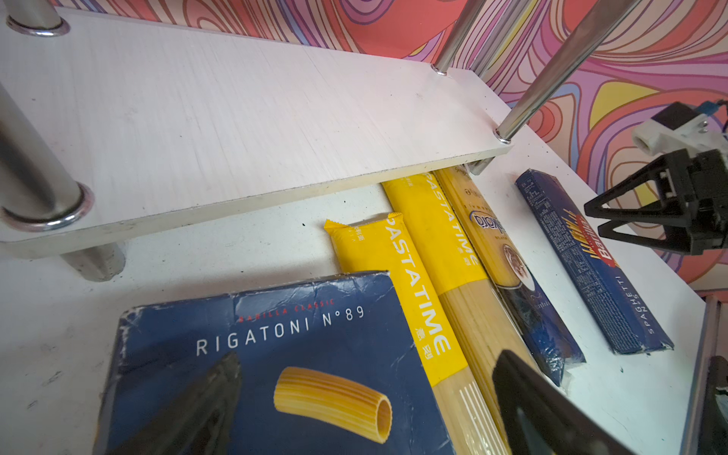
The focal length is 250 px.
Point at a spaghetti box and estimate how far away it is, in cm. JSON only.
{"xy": [630, 327], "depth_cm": 30.6}
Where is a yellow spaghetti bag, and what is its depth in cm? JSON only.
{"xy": [375, 245], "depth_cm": 23.7}
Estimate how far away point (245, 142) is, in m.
0.196
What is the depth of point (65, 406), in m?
0.138
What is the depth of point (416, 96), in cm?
35.2
